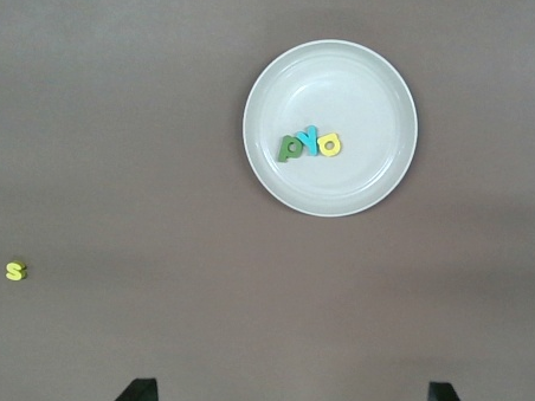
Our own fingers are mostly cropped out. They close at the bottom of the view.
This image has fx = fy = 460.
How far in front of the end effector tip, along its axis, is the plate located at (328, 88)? 15.1 in
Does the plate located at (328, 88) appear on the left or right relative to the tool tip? right
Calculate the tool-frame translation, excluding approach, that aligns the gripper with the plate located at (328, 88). right 0.6 in; up 6.8 in
